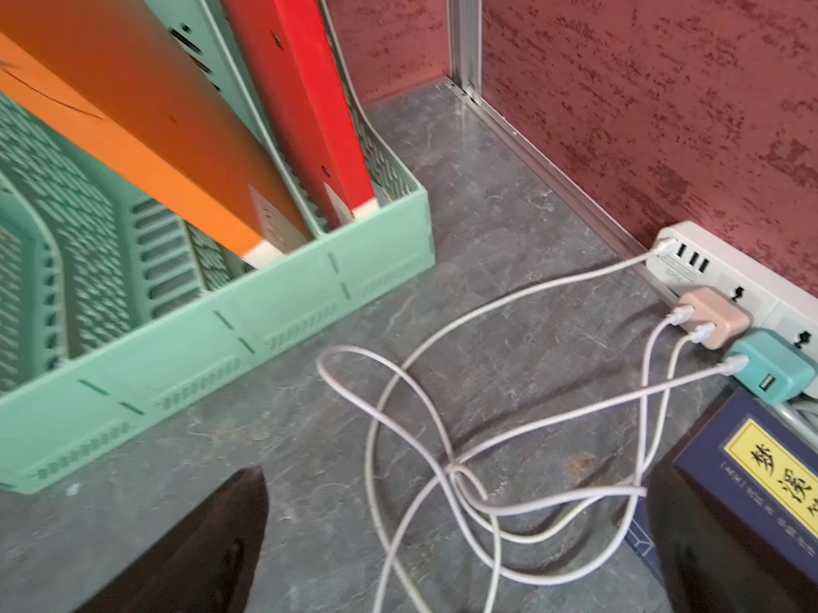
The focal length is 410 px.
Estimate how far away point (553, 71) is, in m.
0.449
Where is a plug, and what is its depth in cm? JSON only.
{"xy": [780, 371], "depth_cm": 26.9}
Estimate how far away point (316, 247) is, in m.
0.280
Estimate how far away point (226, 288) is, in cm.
26.2
